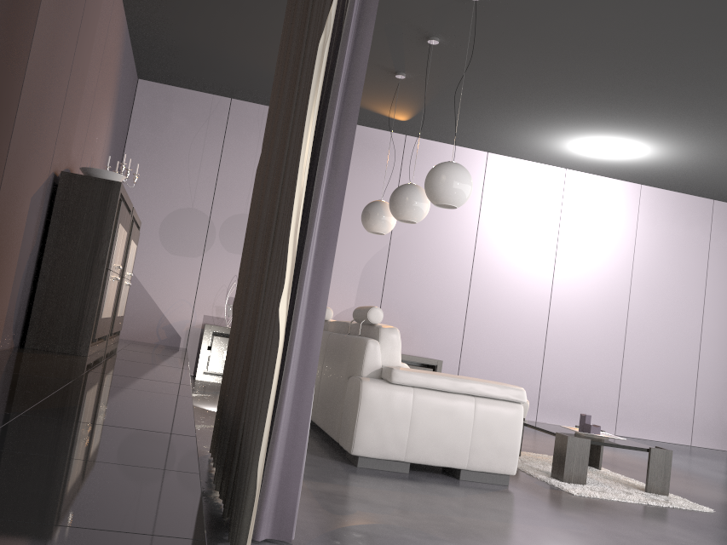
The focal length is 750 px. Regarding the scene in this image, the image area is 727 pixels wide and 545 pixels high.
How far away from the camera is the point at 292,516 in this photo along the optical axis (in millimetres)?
2362

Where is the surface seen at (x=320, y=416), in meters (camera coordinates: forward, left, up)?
(4.83, 0.28, -0.91)

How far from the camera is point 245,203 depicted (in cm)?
808

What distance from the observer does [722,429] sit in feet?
30.5

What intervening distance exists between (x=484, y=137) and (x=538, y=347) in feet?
8.21

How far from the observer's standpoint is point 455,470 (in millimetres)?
4172

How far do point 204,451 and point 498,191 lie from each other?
587 cm

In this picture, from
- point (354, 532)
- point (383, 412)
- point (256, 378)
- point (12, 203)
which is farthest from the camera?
point (383, 412)

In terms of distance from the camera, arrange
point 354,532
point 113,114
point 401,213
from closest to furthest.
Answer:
1. point 354,532
2. point 401,213
3. point 113,114

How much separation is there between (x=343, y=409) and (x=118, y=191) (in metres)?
1.90

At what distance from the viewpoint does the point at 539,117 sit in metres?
7.24

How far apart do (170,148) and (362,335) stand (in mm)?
4226

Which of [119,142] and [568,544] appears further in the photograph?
[119,142]

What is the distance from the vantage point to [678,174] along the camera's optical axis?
854 centimetres

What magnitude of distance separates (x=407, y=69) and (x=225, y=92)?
2356 millimetres

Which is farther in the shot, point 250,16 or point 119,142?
point 119,142

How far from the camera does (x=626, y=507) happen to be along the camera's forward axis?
411cm

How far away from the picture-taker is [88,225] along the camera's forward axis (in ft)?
14.8

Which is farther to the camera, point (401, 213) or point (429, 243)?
point (429, 243)

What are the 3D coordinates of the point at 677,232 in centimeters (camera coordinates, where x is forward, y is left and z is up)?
(928, -381, 49)

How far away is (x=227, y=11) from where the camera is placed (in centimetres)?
577

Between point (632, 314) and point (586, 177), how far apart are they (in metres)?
1.72

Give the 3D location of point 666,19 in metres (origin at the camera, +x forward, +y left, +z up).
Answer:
(4.90, -1.97, 1.65)
